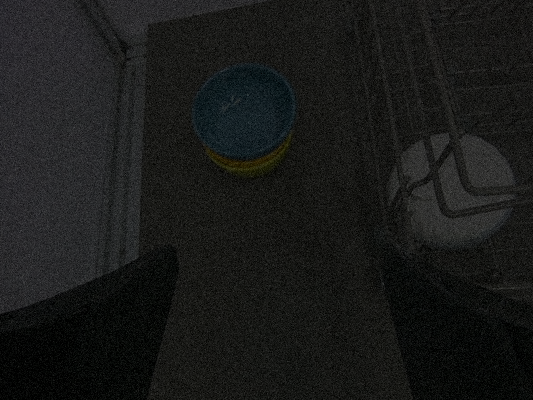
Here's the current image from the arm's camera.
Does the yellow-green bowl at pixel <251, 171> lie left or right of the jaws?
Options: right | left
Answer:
left
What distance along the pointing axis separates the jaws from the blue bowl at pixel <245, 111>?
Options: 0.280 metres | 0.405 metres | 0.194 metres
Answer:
0.280 metres
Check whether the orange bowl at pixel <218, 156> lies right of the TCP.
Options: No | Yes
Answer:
No
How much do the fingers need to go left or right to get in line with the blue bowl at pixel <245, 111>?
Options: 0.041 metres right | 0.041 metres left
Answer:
0.041 metres left
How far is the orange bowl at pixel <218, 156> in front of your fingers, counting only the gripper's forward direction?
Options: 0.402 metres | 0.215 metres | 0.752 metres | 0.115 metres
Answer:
0.215 metres
